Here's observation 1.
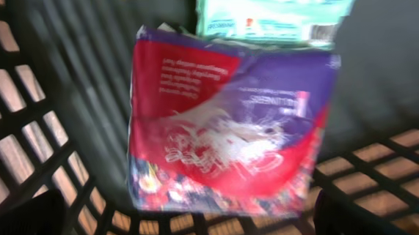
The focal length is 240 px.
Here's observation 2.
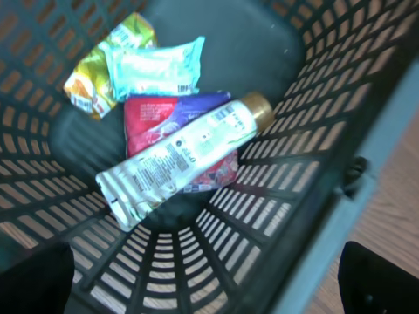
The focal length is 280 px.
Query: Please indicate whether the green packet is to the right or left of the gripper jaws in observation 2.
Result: Left.
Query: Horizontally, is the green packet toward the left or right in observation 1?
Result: Right.
